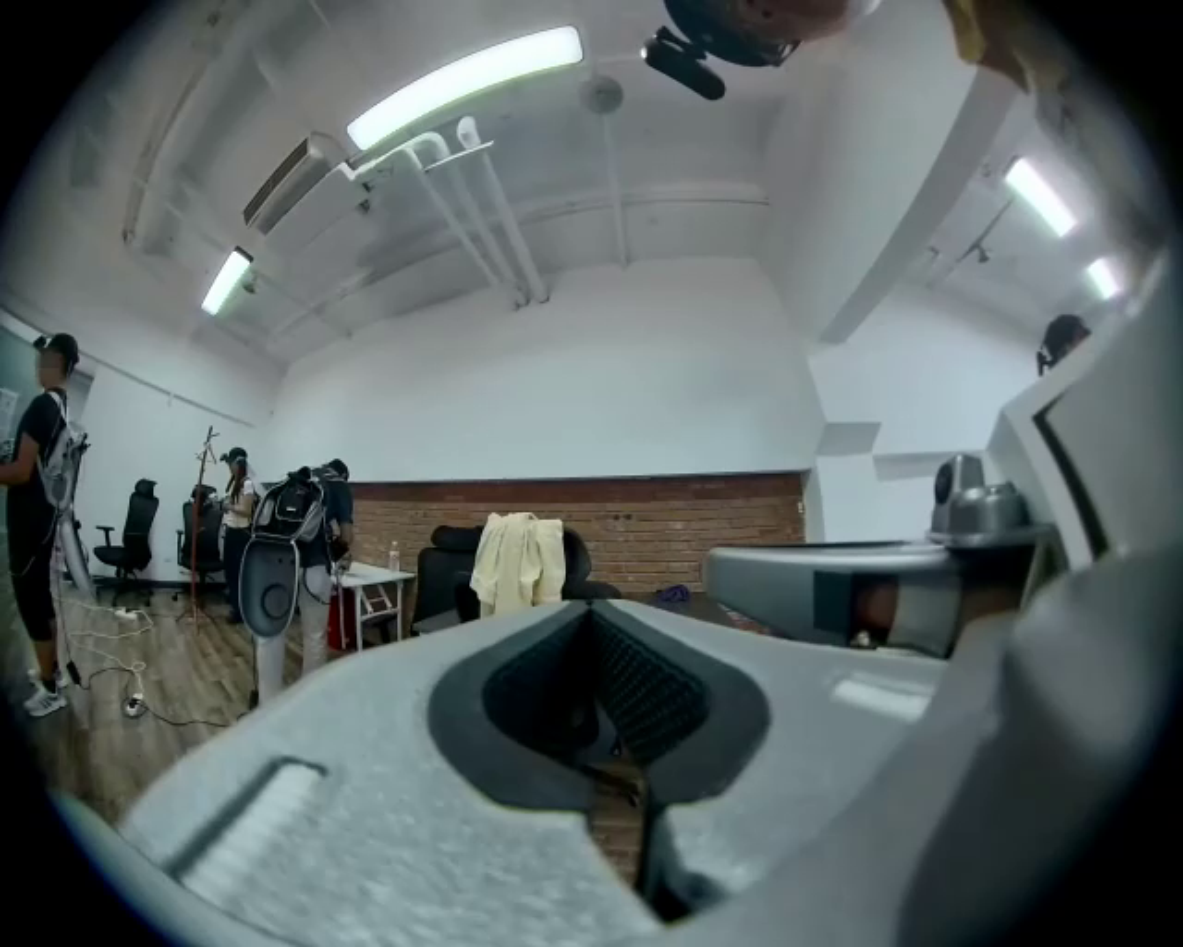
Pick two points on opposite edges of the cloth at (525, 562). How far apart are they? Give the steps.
Real size ≈ 21.7 cm
Endpoints: (476, 566), (565, 560)
Apparent size = √((565 − 476)² + (566 − 560)²) = 89 px
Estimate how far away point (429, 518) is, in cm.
187.8
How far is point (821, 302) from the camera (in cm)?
119.1
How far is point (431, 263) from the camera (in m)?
1.805
